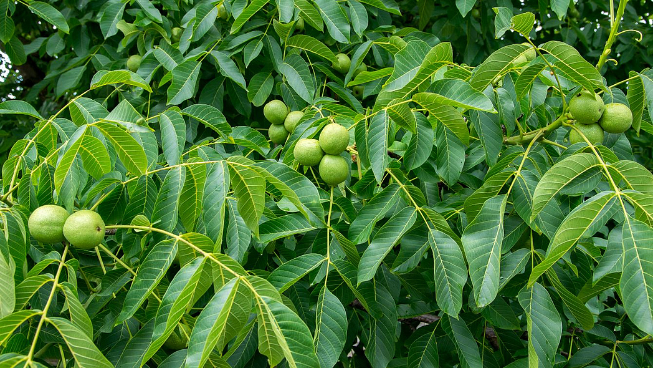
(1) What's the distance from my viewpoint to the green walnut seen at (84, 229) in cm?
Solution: around 89.5cm
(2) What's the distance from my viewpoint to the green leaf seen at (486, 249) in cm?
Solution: around 87.3cm
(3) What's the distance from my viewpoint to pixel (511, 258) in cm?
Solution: around 94.4cm
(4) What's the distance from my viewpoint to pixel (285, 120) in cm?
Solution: around 127.4cm
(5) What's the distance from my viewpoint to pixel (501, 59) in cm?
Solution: around 97.3cm
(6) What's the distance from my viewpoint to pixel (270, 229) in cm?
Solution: around 96.3cm
